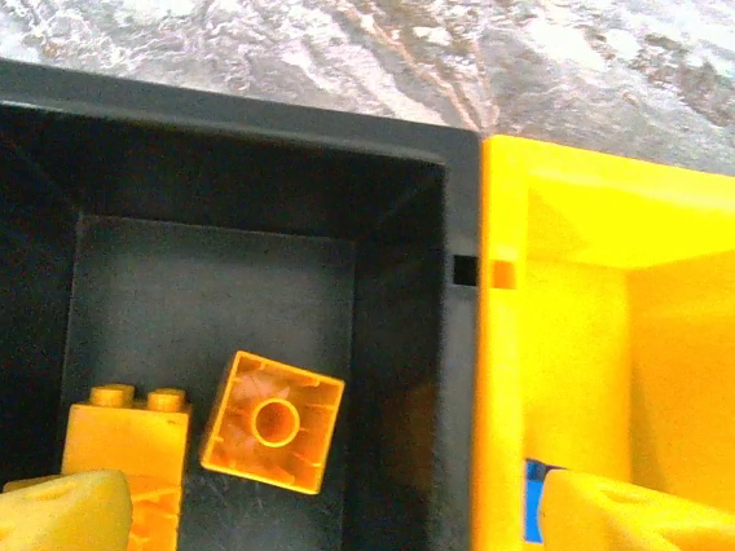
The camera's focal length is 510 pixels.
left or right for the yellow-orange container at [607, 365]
Right.
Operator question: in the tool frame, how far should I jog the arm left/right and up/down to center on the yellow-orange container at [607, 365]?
11.4 centimetres to the right, then 4.0 centimetres down.
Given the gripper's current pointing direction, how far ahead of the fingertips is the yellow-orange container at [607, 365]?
11.2 centimetres.
